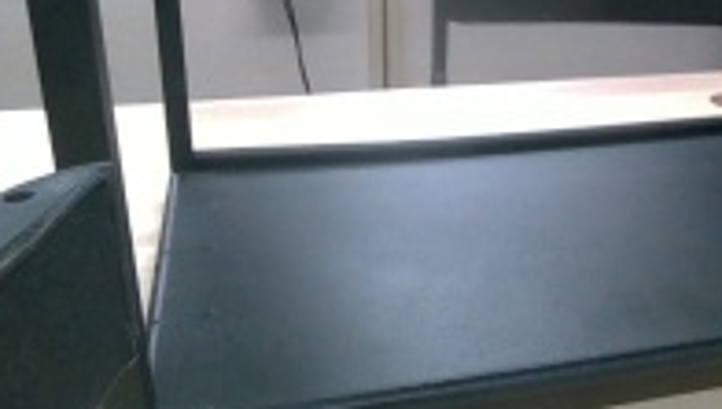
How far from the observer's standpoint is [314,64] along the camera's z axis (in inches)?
63.19

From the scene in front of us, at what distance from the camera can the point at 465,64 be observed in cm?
155.5

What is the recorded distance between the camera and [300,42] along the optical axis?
5.197 ft

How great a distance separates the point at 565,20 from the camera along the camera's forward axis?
1111mm

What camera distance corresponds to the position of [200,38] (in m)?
1.548

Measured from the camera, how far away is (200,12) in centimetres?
153.0

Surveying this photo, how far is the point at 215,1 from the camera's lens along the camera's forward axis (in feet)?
5.009

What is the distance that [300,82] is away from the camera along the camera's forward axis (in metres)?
1.614

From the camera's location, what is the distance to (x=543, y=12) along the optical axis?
1105 mm

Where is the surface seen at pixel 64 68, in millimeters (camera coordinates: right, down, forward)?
(-60, -28, 167)
